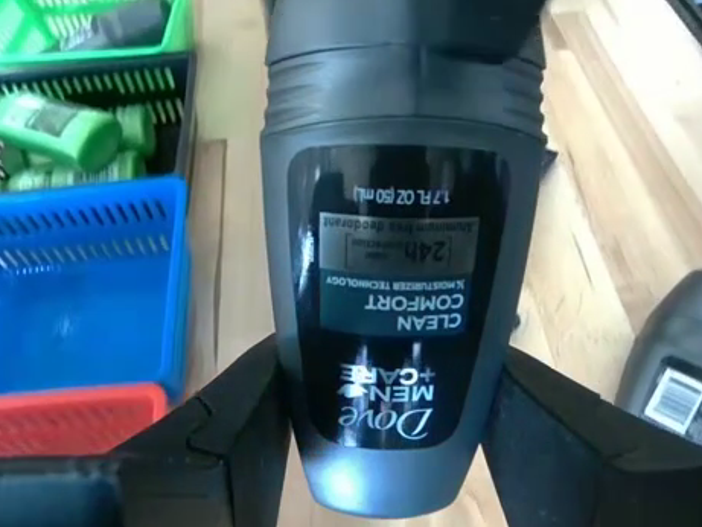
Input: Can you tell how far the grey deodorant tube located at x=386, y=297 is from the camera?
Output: 75 mm
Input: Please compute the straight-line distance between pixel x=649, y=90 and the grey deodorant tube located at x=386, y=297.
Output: 374 mm
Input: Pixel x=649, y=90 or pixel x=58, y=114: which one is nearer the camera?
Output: pixel x=58, y=114
